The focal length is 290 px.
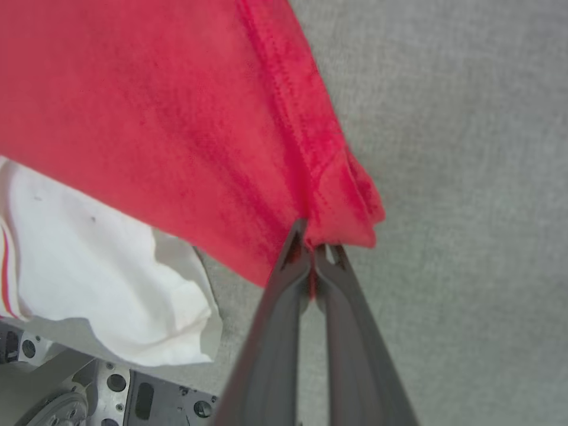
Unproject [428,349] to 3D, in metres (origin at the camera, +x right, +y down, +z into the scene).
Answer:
(0.064, 0.061, 0.122)

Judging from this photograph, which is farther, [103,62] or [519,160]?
[103,62]

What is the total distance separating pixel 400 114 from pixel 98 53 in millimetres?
131

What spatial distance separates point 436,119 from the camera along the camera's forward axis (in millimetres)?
110

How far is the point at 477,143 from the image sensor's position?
4.27 inches

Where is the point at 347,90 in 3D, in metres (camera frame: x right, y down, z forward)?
(0.026, -0.050, 0.115)

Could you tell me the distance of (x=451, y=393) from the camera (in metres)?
0.12

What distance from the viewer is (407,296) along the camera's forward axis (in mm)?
122

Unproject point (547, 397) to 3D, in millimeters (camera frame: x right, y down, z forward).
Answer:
(119, 84, 115)

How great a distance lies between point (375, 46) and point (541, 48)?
0.07 meters

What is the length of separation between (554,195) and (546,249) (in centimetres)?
2.3

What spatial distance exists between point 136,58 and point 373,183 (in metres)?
0.11

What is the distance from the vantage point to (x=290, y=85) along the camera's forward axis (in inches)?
4.53

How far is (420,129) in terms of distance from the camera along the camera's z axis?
11.2cm

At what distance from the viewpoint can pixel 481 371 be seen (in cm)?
11.8

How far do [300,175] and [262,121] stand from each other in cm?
2.7

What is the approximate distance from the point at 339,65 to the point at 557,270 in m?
0.12

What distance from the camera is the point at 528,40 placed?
0.10 m

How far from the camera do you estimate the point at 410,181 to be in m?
0.12
